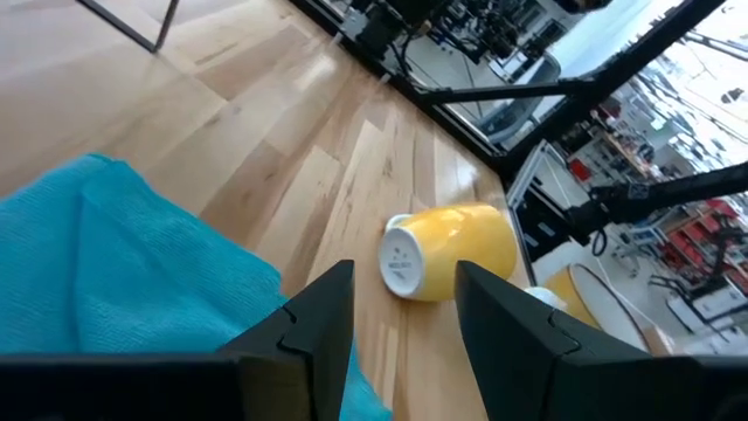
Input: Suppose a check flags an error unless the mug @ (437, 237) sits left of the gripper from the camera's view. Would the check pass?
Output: No
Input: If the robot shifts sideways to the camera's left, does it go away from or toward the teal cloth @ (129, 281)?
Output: Toward
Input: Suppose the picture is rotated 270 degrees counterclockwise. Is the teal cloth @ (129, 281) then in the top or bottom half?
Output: Top
